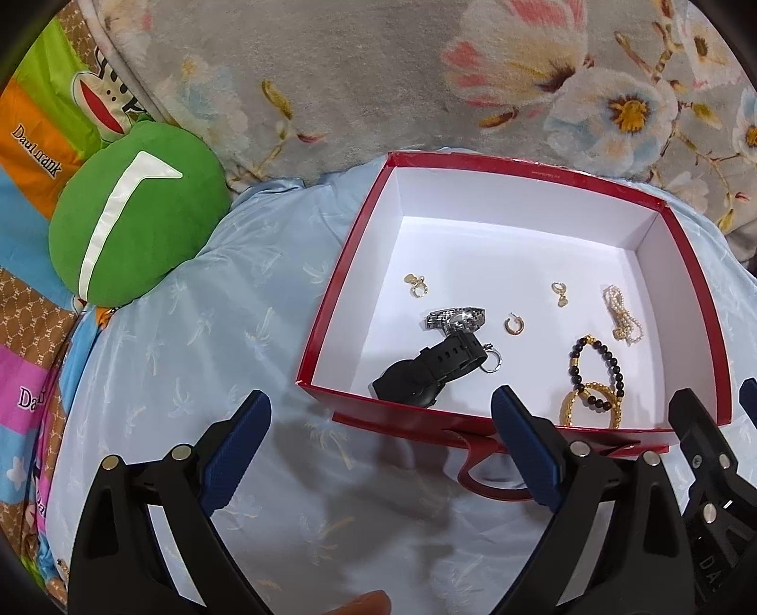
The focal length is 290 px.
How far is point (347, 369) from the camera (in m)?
0.226
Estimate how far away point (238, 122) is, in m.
0.332
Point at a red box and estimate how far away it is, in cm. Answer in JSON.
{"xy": [490, 229], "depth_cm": 30.8}
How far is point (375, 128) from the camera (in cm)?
34.3
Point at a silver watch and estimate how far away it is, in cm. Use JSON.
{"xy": [455, 319], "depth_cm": 24.5}
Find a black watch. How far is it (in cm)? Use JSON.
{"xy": [416, 381], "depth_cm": 20.8}
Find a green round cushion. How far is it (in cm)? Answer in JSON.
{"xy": [143, 206], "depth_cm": 32.1}
